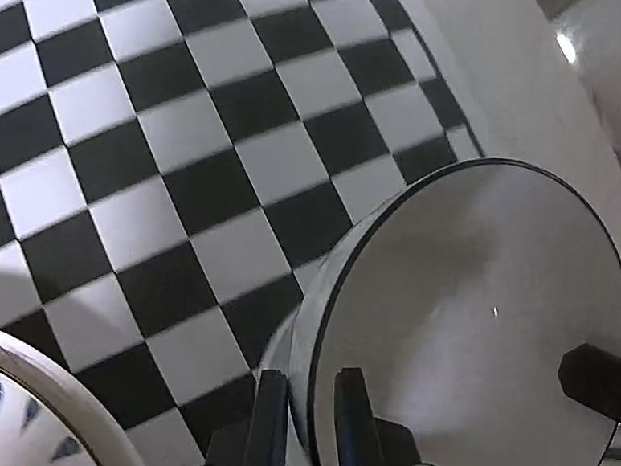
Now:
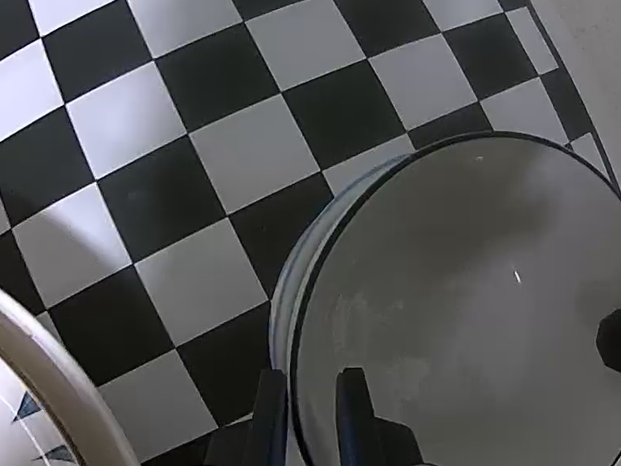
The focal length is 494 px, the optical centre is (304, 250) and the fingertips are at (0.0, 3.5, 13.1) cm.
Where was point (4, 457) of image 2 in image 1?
out of view
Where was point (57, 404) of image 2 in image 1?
[96, 446]
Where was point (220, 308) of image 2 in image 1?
[213, 376]
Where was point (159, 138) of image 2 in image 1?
[163, 242]
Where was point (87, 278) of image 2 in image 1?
[106, 349]
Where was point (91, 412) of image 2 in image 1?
[123, 452]
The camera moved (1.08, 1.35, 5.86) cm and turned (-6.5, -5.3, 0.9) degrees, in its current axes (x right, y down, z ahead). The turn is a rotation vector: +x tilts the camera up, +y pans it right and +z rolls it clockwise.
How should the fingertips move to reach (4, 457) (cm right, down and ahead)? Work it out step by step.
In image 1: out of view, so can't triangulate
Estimated depth ~ 17.3 cm
Right of the camera ~ -13.1 cm
Down from the camera ~ 9.1 cm
From the fingertips = (right, down, depth) - fingertips = (-13.1, 9.1, 17.3) - (0.0, 3.5, 13.1) = (-13.1, 5.6, 4.2) cm
Between the fingers? no
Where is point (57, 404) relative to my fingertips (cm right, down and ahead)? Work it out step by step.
In image 1: (96, 446)
Lens distortion: large, but it mostly cancels out here
Without the rotation = (96, 446) rotated by (6.5, 5.3, -0.9) degrees = (157, 381)
Parallax in x = 157 - 57 = 100 px
Pixels from centre = 157 - 304 = -147 px
Depth = (focal length * move right - pixels from centre * move ahead) / parallax = (494 * 1.08 - (-147) * 5.86) / 100 = (533.52 - (-861.42)) / 100 = 1394.94 / 100 = 13.9 cm
Right of the camera ~ -7.9 cm
Down from the camera ~ 5.0 cm
From the fingertips = (right, down, depth) - fingertips = (-7.9, 5.0, 13.9) - (0.0, 3.5, 13.1) = (-7.9, 1.5, 0.8) cm
Between the fingers? no
